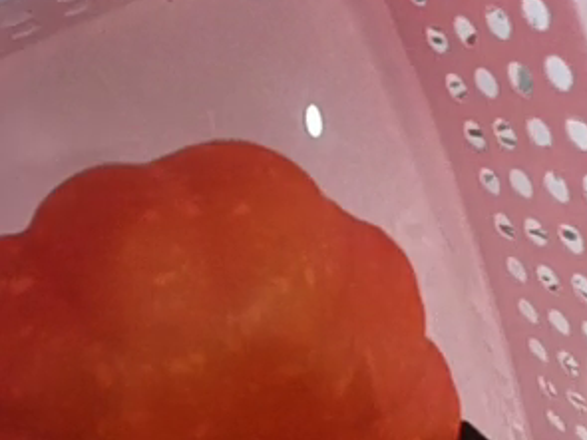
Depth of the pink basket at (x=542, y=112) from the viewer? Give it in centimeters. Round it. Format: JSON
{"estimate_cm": 16}
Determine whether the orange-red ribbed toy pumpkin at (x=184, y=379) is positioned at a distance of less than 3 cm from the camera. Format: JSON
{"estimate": false}
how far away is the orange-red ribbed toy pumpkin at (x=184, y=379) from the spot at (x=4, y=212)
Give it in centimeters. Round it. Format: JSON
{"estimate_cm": 13}
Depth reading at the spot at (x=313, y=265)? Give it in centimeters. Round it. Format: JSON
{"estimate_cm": 8}
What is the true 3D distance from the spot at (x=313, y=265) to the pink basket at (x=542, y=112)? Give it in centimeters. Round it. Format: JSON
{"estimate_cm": 10}
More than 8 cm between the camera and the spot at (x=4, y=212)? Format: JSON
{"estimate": true}
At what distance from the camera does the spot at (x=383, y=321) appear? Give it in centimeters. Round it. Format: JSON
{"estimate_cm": 8}
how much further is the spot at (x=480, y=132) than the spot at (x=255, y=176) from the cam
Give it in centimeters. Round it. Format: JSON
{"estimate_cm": 11}
